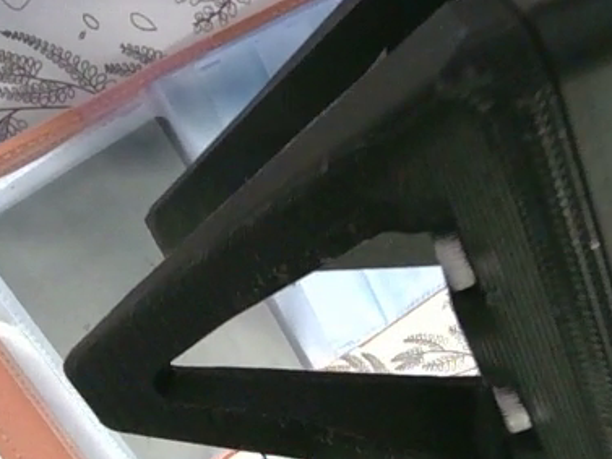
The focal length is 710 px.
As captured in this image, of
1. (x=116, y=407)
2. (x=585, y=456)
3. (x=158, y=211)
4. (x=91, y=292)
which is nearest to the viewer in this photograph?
(x=585, y=456)

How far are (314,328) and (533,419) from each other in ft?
0.420

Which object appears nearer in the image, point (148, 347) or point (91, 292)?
point (148, 347)

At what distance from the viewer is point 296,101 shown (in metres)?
0.131

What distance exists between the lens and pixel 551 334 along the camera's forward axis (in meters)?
0.072

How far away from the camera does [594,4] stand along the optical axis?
58mm

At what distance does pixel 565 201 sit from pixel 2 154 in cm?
14.3

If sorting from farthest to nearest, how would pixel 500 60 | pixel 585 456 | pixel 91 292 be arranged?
1. pixel 91 292
2. pixel 585 456
3. pixel 500 60

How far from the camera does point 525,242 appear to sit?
2.63 inches

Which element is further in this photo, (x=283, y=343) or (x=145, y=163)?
(x=283, y=343)

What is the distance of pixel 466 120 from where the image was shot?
0.202ft

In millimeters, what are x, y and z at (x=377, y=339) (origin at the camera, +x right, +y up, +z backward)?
(23, -36, -229)

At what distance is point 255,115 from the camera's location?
0.132m

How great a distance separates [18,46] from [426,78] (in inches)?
5.36

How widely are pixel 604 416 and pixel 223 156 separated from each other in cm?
8.4

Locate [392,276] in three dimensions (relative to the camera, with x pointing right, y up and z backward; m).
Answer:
(0.026, -0.014, -0.214)

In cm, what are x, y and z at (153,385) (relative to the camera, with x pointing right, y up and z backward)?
(-2.2, -2.3, -10.2)

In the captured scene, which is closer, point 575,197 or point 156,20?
point 575,197

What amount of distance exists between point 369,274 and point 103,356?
0.389ft

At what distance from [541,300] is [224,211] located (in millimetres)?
38

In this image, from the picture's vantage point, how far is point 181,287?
0.293 feet

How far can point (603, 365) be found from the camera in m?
0.072

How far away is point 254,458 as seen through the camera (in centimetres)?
21.5
